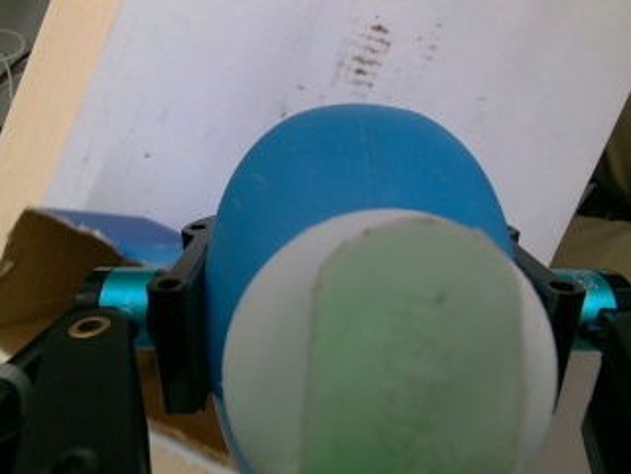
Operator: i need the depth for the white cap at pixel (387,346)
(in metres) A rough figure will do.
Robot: Approximately 0.06 metres.
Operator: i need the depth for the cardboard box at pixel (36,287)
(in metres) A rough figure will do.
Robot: Approximately 0.33 metres.
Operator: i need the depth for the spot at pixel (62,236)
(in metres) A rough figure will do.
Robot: Approximately 0.34 metres.
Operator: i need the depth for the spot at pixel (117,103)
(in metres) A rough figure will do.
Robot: Approximately 0.44 metres.
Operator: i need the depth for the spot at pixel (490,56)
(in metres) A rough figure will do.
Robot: Approximately 0.41 metres.
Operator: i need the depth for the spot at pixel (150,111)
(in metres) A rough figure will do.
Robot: Approximately 0.44 metres.
